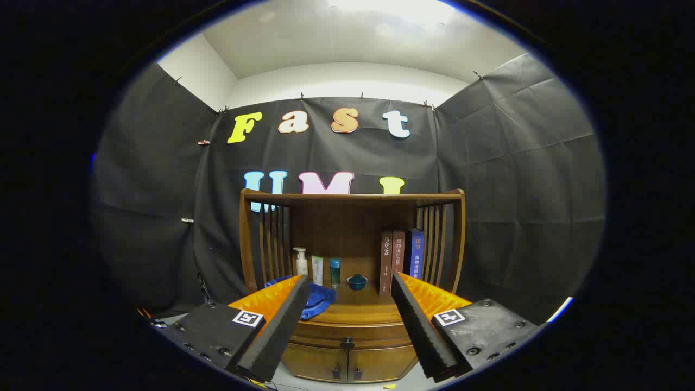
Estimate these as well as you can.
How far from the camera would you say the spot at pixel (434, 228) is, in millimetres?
545 millimetres
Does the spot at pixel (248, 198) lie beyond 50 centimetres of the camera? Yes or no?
no
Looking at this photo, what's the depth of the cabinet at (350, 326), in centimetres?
35.0 centimetres
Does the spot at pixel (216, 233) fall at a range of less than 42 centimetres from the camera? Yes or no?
no
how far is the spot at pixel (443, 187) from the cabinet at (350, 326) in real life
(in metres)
1.063 metres
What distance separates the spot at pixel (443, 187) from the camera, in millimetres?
1072 millimetres
